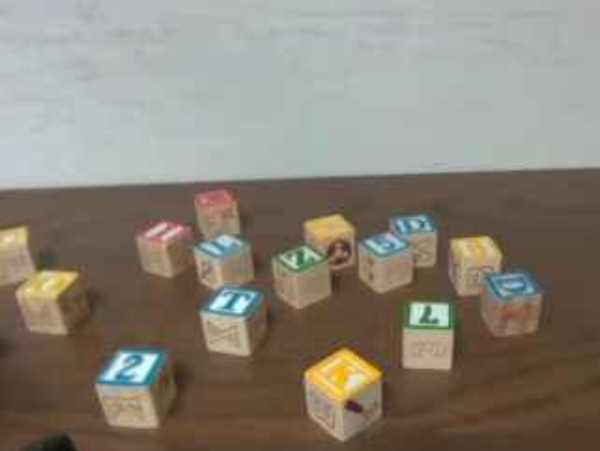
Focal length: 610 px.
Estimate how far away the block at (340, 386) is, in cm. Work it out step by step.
Actual size ~ 4.1 cm
Endpoints: (323, 359), (365, 426)
Apparent size = sqrt((365 - 323)**2 + (426 - 359)**2) = 79 px
Depth = focal length * actual size / apparent size = 610 * 4.1 / 79 = 31.7 cm
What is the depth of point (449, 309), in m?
0.361
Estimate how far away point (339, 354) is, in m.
0.328
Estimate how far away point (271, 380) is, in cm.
35.7
